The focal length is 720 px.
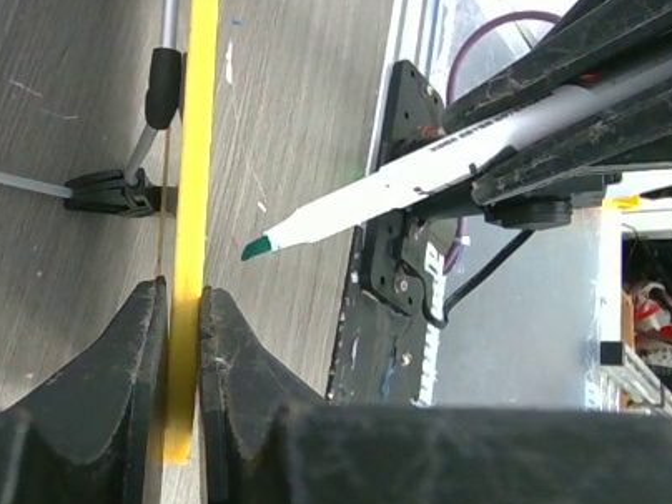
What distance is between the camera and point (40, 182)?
12.02 inches

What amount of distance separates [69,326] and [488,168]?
22.3 centimetres

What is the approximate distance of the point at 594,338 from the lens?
936 mm

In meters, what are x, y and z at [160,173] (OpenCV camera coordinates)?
(-0.092, -0.041, 0.368)

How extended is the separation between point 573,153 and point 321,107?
0.36 metres

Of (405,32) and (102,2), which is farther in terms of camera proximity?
(405,32)

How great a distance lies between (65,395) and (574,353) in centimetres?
84.8

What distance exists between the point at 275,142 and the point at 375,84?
146 mm

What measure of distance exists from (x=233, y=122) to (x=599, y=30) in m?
0.29

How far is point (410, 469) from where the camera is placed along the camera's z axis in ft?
0.11

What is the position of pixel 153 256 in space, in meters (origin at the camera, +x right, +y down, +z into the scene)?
(-0.094, 0.003, 0.363)

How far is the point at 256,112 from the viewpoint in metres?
0.44

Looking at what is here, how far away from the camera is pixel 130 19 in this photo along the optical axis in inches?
14.22

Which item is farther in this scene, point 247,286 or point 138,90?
point 247,286

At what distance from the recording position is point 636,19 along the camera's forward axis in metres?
0.15

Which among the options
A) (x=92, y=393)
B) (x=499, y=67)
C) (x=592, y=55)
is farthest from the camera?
(x=499, y=67)

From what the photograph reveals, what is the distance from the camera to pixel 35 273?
0.30m

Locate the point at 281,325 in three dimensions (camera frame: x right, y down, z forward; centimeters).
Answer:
(-3.5, 4.5, 44.7)

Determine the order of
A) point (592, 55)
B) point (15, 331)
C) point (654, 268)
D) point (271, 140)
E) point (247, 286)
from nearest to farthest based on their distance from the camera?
point (592, 55), point (15, 331), point (247, 286), point (271, 140), point (654, 268)

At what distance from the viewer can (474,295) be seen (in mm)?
673

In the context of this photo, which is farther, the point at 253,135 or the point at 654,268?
the point at 654,268

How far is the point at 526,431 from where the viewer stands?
0.119 ft

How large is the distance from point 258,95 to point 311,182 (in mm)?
72
